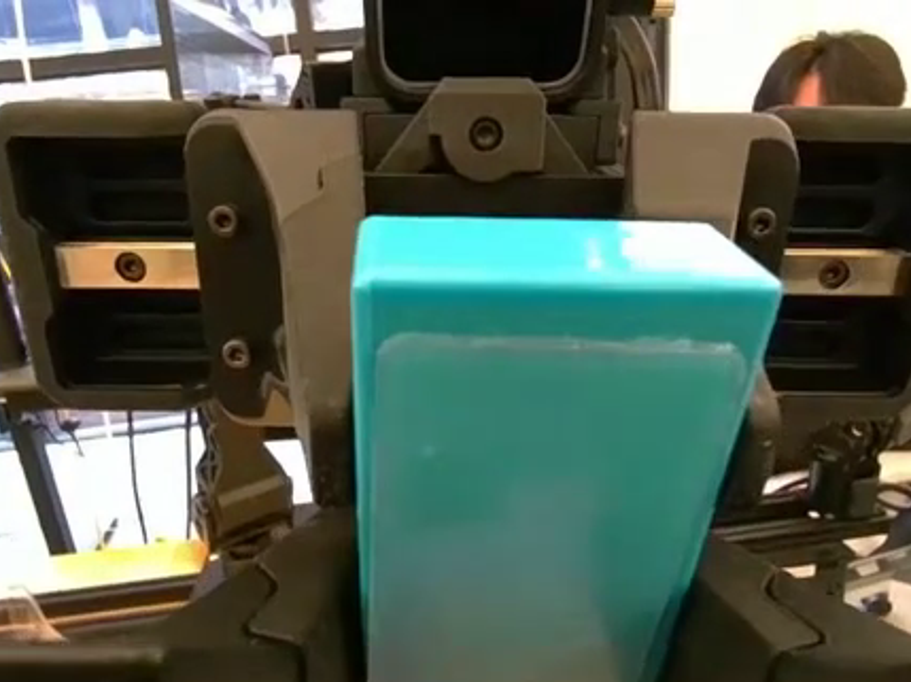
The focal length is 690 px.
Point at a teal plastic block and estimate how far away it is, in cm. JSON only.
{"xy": [561, 336], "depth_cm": 5.9}
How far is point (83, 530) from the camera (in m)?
2.320
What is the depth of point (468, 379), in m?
0.060
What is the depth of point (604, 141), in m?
0.142
